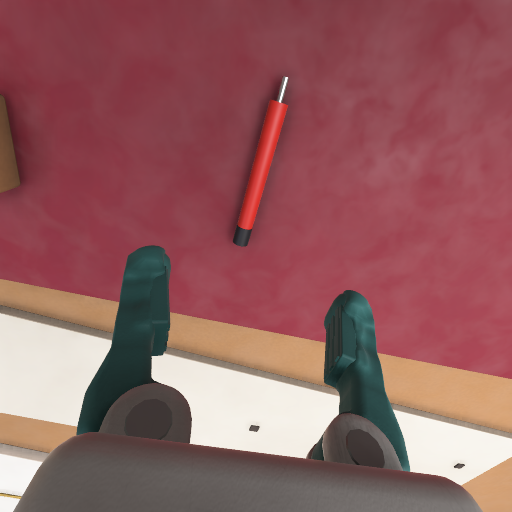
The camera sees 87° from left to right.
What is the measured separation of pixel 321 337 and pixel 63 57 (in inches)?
15.63

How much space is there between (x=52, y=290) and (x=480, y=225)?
505mm

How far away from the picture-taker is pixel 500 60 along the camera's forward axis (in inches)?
8.48

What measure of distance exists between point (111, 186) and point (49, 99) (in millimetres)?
81

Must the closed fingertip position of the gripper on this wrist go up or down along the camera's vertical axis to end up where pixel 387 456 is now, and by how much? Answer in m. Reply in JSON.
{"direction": "down", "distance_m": 0.033}

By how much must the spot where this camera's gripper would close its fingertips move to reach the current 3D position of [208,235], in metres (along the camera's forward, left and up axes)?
(0.170, 0.050, 0.037)

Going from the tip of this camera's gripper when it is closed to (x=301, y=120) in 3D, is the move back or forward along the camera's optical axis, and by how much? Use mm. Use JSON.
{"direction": "forward", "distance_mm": 114}

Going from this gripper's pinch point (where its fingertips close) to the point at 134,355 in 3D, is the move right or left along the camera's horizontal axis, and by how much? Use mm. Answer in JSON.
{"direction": "left", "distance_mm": 30}

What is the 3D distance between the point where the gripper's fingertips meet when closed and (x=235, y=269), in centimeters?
19.3

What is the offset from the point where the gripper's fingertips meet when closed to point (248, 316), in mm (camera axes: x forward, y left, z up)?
(229, 8, -65)

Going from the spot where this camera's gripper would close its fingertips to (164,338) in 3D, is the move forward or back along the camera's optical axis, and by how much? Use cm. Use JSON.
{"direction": "back", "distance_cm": 3.7}

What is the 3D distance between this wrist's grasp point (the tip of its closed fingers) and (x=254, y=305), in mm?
225

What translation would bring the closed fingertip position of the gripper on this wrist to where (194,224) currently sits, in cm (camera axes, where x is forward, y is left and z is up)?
(16.3, 6.4, 4.8)

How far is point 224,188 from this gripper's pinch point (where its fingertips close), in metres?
0.17

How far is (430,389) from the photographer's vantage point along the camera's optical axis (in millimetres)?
443

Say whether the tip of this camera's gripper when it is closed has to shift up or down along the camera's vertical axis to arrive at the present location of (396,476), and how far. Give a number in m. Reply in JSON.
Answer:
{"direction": "down", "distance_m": 0.024}

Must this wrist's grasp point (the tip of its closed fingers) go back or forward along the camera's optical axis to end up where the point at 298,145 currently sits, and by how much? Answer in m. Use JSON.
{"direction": "forward", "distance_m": 0.124}

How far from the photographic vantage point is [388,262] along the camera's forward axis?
0.31 meters

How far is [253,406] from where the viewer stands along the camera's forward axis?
0.44 meters

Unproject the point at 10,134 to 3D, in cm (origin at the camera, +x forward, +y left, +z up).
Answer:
(23.7, 21.7, 10.7)
